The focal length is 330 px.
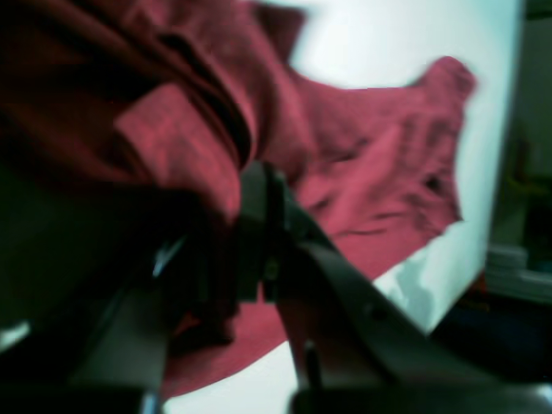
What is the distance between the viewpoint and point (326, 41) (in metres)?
0.218

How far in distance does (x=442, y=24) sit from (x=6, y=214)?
0.418m

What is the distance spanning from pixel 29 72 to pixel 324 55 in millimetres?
176

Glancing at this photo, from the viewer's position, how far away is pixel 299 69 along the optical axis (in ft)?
0.657

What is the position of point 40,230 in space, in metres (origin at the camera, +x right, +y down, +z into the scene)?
(-0.081, 0.008, 0.105)

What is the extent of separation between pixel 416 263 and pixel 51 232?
1.269 feet

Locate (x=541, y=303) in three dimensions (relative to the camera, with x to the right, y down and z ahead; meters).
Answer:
(0.680, 0.248, 0.932)

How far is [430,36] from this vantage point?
0.344m

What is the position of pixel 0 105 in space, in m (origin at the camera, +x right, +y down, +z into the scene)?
(-0.078, -0.029, 0.085)

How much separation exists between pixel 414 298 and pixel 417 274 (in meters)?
0.031

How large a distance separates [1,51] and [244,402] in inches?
8.16

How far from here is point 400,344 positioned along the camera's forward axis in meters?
0.059

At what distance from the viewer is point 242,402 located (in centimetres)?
19.9

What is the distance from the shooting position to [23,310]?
104 millimetres

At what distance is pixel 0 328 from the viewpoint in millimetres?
99

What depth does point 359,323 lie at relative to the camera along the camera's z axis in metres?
0.062

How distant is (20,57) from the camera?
0.086 m
